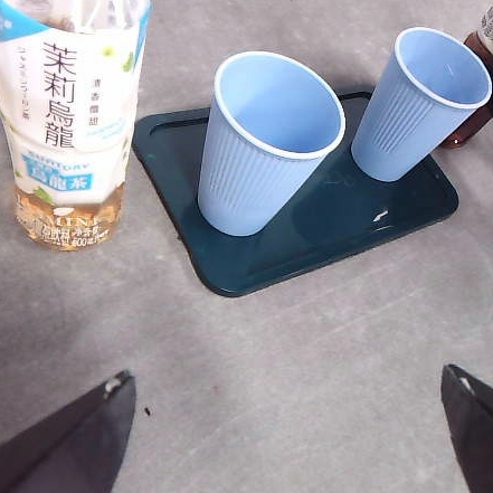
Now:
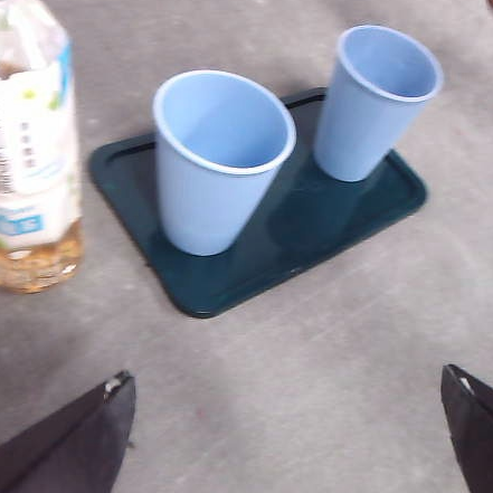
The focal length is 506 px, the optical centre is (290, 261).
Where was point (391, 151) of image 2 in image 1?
[428, 157]
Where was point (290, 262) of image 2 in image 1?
[317, 252]
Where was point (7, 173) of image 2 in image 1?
[70, 128]
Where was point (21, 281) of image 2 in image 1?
[58, 238]
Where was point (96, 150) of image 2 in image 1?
[141, 119]
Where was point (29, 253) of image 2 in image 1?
[72, 211]
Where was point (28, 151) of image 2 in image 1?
[95, 108]
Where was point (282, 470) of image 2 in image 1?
[291, 454]
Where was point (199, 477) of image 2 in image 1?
[211, 451]
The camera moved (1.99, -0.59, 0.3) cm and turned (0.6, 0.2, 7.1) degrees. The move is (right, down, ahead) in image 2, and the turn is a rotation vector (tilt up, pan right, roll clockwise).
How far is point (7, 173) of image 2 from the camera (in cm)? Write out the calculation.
Same point in image 1: (70, 128)
Lens distortion: small
With the camera's turn undone = (70, 128) rotated by (-0.6, -0.2, -7.1) degrees = (54, 162)
Disparity in x = 54 - 7 = 47 px
Pixels from centre = 54 - 290 = -236 px
Depth = (focal length * move right - pixels from centre * move ahead) / disparity = (506 * 1.99 - (-236) * 0.3) / 47 = (1006.94 - (-70.8)) / 47 = 1077.74 / 47 = 22.9 cm
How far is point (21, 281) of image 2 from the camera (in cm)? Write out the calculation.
Same point in image 1: (58, 238)
Lens distortion: small
With the camera's turn undone = (58, 238) rotated by (-0.6, -0.2, -7.1) degrees = (55, 272)
Disparity in x = 55 - 21 = 34 px
Pixels from centre = 55 - 290 = -235 px
Depth = (focal length * move right - pixels from centre * move ahead) / disparity = (506 * 1.99 - (-235) * 0.3) / 34 = (1006.94 - (-70.5)) / 34 = 1077.44 / 34 = 31.7 cm
